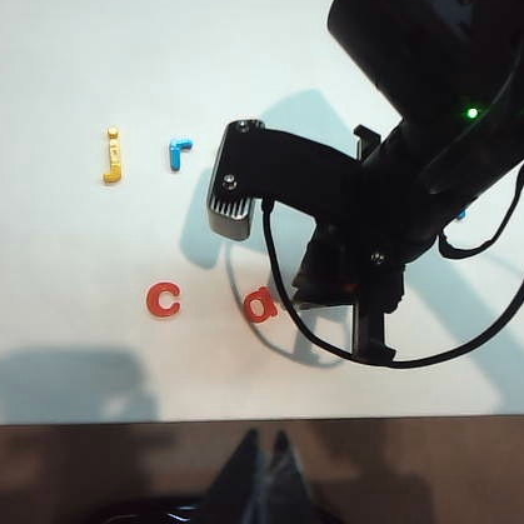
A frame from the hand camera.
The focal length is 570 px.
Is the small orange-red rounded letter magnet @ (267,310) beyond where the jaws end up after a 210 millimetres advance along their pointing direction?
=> yes
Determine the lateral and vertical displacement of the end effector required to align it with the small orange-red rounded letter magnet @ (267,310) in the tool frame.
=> 33 millimetres left, 175 millimetres down
